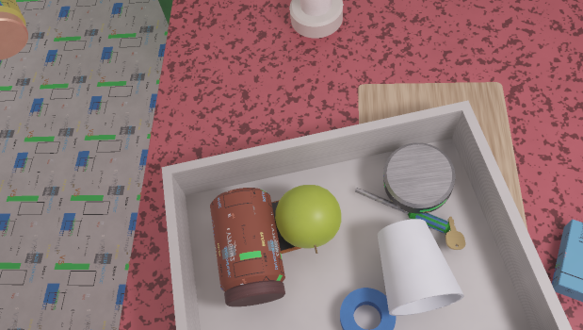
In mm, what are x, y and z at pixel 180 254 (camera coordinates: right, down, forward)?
(-132, 105, 629)

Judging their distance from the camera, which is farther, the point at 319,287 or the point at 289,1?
the point at 289,1

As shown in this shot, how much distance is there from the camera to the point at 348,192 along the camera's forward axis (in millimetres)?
721

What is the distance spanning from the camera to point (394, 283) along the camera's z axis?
595 millimetres

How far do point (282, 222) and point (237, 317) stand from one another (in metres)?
0.133

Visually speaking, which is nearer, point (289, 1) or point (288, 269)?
point (288, 269)

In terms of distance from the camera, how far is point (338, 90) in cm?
80.0

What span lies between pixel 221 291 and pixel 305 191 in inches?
6.69

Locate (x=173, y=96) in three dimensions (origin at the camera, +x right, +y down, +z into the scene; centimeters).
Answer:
(-18.4, -10.7, 82.0)

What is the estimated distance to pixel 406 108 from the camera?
776 millimetres

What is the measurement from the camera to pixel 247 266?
1.986 ft

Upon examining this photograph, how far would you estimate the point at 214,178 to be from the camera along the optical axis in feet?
2.327

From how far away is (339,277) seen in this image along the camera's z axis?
671 mm

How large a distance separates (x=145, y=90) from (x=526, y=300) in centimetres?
130.0

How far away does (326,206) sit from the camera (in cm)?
62.7

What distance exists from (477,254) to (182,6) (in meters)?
0.613
